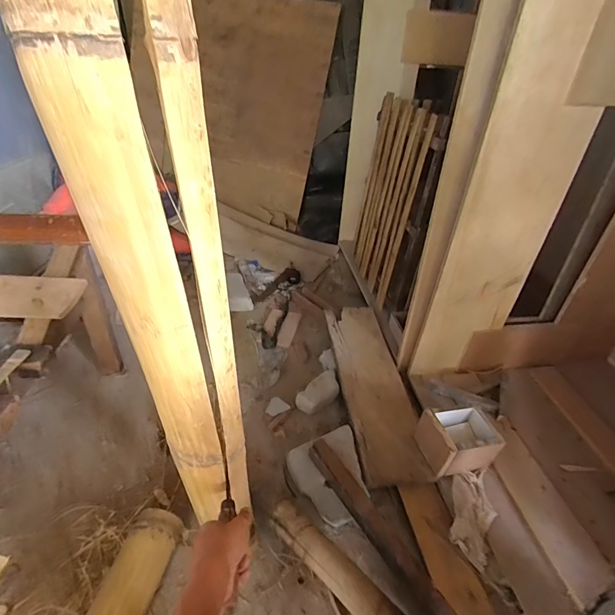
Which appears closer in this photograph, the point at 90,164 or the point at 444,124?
the point at 90,164

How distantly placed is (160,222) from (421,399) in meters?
0.983

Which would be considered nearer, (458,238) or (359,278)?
(458,238)

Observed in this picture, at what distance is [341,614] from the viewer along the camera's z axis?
734mm

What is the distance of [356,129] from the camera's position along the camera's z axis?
1.568 m

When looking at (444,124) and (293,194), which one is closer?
(444,124)

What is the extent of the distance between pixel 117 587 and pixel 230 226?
64.67 inches

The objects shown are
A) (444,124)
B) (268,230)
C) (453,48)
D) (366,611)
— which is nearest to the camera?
(366,611)

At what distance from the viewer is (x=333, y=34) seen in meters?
1.754

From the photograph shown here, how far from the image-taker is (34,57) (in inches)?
9.90

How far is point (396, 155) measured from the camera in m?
1.264

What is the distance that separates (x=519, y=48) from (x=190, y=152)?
0.689m

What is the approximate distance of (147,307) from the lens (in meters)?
0.378

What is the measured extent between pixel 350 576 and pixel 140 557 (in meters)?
0.399

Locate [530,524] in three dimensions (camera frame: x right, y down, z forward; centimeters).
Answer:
(49.4, 48.1, 83.6)

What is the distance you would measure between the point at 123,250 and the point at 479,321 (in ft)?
3.254

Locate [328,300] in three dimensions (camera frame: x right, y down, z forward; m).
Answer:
(0.087, -0.030, 1.583)

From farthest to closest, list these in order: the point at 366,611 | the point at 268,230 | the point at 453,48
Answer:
the point at 268,230 > the point at 453,48 > the point at 366,611

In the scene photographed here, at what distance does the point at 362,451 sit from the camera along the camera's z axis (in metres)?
0.952

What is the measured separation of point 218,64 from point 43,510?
215.5 cm

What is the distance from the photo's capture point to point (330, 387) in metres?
1.109

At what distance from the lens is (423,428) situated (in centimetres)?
94.3

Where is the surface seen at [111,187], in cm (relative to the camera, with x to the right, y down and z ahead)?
(-15.6, -9.5, 30.0)
